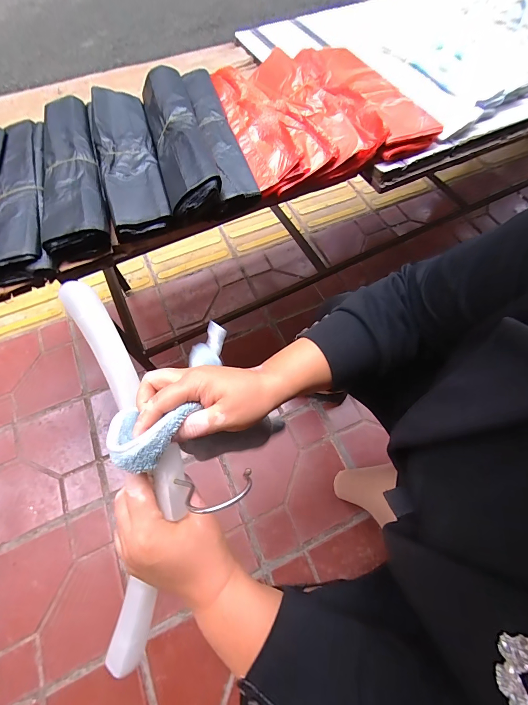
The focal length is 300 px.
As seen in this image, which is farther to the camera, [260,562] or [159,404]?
[260,562]

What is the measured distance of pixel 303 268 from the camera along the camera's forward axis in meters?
1.14

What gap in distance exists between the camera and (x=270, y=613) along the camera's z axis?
0.855 ft

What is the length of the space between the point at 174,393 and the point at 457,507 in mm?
245

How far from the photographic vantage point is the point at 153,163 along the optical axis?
47.4 centimetres

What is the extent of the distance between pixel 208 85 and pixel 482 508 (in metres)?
0.71

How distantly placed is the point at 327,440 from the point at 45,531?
762 mm

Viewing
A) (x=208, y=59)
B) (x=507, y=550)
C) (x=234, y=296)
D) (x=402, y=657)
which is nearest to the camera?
(x=507, y=550)

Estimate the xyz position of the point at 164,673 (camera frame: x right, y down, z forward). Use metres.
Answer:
(-0.211, 0.681, 0.640)

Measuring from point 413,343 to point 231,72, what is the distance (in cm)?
58.7

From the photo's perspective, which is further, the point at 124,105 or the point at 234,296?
the point at 234,296

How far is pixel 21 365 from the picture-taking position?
37.77 inches

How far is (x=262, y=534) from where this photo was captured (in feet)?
2.47

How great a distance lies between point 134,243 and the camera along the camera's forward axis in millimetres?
448

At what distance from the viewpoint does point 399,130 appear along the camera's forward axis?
499 mm

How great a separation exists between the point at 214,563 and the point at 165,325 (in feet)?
3.03

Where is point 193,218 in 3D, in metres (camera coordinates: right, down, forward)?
(-0.102, -0.196, 0.438)

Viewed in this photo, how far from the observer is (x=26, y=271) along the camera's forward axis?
41.2cm

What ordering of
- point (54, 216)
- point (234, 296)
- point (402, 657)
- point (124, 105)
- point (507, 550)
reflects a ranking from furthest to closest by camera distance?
point (234, 296) > point (124, 105) > point (54, 216) > point (402, 657) > point (507, 550)

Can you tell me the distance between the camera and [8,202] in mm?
448

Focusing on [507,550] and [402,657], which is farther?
[402,657]

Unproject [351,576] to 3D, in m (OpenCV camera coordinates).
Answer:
(0.207, 0.528, 0.710)

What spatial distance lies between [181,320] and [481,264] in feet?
2.86
